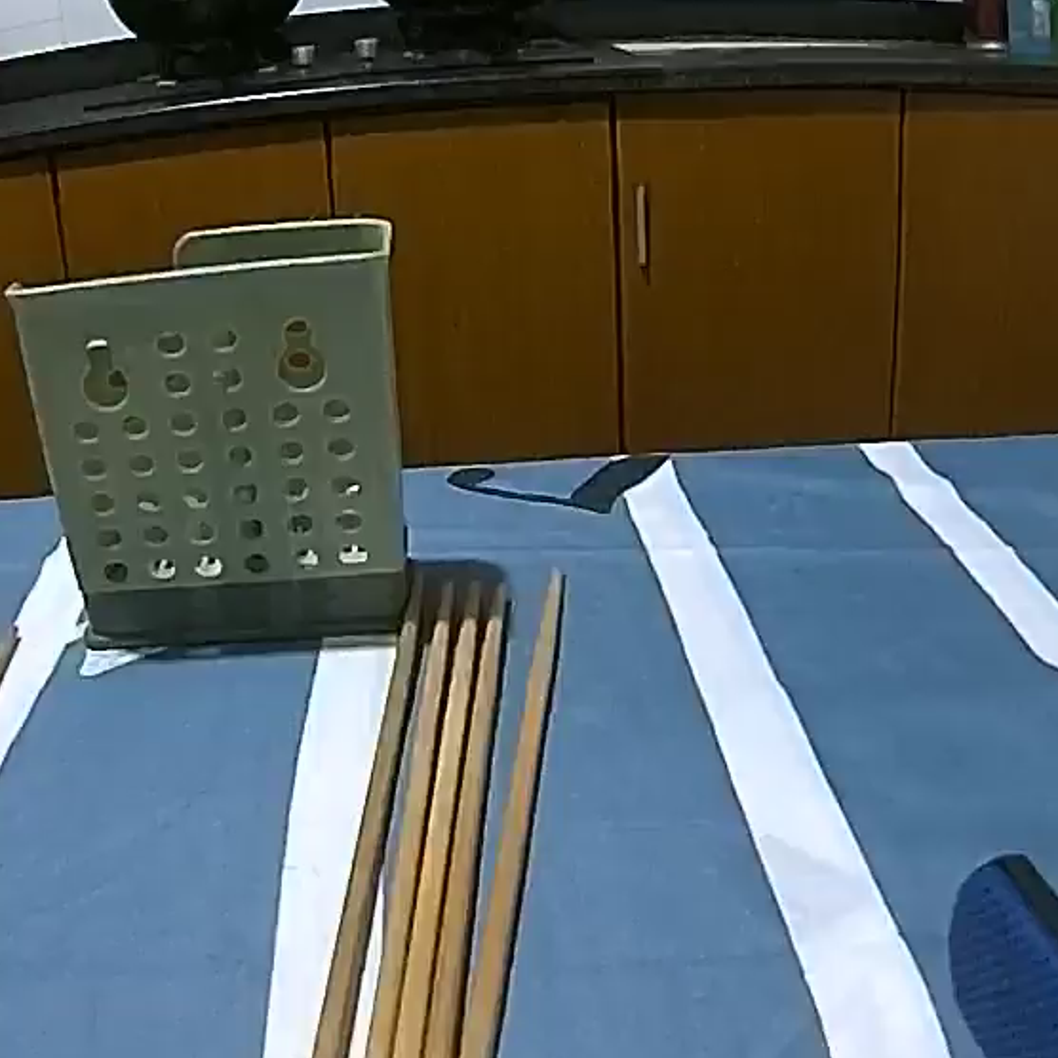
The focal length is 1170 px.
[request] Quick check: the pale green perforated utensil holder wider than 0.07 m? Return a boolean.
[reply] true
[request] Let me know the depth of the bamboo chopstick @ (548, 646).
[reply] approx. 0.423 m
